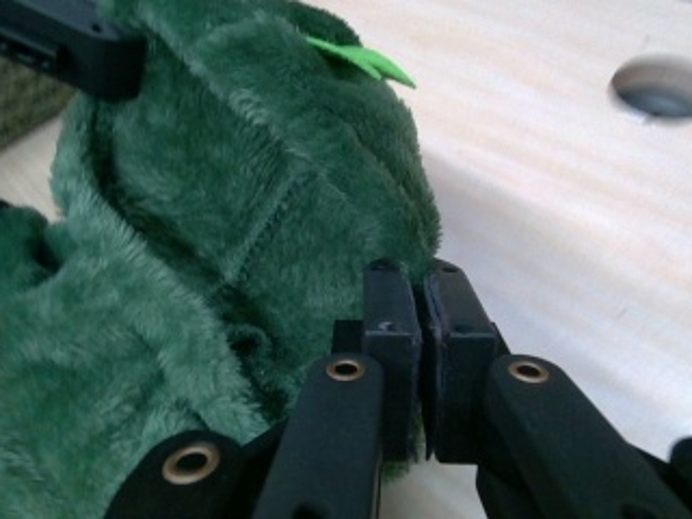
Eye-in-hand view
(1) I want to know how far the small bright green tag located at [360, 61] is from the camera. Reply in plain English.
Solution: The image puts the small bright green tag located at [360, 61] at a depth of 11.4 cm.
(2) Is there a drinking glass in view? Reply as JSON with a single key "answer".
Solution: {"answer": "no"}
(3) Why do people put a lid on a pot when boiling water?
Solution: The lid traps heat and steam, so the water boils faster.
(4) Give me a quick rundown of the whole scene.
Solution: A dark green, furry item with a bright green felt-like piece near the top fills the left side of the view. Black gripper jaws reach in from the bottom next to it, and another black part shows at the top left. The surface underneath is pale and wood-like, with a round hole at the upper right.
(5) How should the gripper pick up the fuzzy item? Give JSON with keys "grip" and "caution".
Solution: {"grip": "open the jaws, pinch a thick fold of the fabric and close gently", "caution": "lift slowly since it is soft and can sag or slip"}
